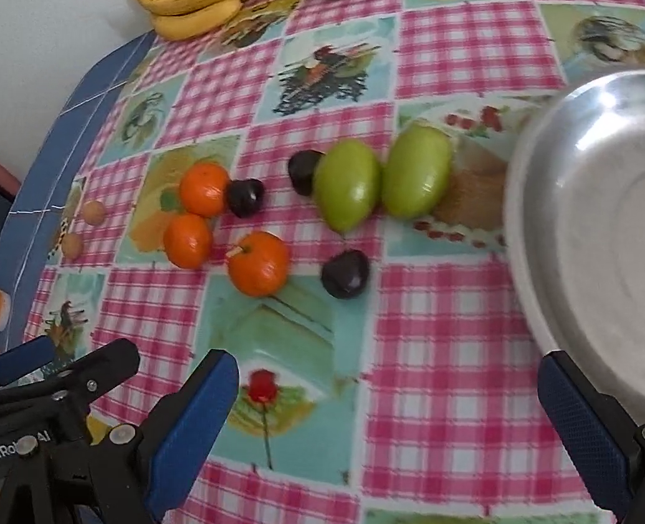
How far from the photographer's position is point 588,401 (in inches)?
2.72

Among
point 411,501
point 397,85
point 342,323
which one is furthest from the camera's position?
point 397,85

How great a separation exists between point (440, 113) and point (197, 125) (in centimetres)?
23.1

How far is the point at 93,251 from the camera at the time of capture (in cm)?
33.9

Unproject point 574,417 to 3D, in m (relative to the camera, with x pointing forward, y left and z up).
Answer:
(0.074, -0.060, -0.040)

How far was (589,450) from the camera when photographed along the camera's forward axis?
0.064 meters

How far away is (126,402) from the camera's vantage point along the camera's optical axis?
0.247 metres

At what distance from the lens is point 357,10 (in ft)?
1.053

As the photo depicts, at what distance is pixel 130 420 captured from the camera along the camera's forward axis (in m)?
0.239

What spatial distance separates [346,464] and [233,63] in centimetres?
38.2

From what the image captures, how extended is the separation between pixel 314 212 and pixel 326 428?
0.132 m

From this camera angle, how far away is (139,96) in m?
0.433

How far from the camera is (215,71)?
0.374 metres

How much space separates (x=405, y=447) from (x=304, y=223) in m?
0.147

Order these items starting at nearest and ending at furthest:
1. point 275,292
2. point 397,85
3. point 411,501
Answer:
point 411,501 < point 275,292 < point 397,85

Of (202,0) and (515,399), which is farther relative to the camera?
(202,0)

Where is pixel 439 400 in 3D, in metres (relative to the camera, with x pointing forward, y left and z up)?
(0.170, -0.054, -0.068)

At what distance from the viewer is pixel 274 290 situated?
0.218 metres

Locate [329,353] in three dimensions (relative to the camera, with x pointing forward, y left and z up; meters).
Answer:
(0.202, -0.003, -0.049)

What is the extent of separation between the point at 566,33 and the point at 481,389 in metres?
0.279

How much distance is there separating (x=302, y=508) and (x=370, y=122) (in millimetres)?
247

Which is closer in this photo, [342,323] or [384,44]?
[342,323]

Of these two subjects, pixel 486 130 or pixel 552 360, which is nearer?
pixel 552 360
